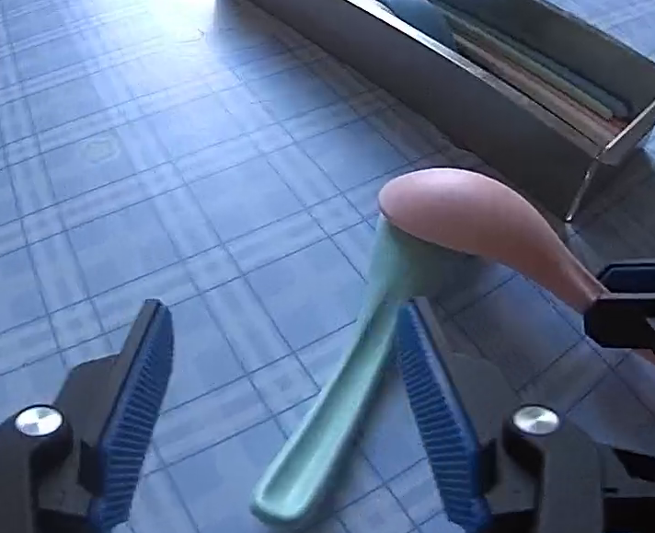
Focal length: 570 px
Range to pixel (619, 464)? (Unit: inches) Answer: Estimated at 3.1 inches.
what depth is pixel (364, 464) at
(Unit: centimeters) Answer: 15.6 centimeters, roughly.
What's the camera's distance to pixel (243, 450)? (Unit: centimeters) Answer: Pixel (243, 450) sits about 15.7 centimeters away.
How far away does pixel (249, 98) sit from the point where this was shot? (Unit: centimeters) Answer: That's 25.4 centimeters.
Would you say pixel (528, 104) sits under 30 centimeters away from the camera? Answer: yes
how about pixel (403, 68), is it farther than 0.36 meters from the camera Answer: no
